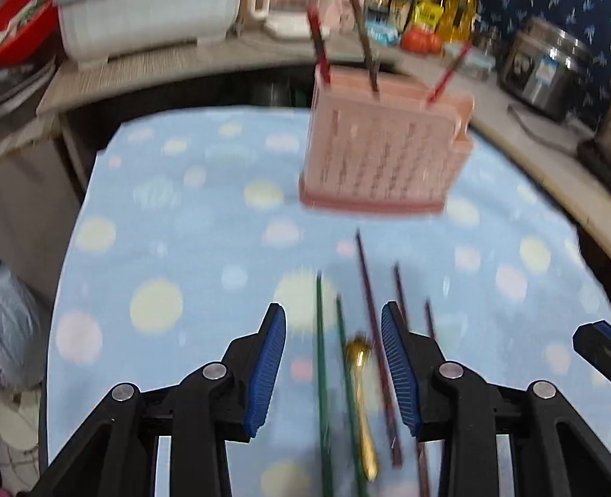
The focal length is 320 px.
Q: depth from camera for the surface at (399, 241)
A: 13.6 inches
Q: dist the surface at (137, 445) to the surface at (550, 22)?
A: 51.6 inches
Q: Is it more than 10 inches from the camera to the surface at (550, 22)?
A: Yes
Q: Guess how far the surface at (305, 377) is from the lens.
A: 9.5 inches
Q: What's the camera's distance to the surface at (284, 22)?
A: 23.8 inches
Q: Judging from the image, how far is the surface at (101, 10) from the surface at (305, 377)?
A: 26.0 inches
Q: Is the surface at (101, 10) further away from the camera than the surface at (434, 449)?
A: Yes
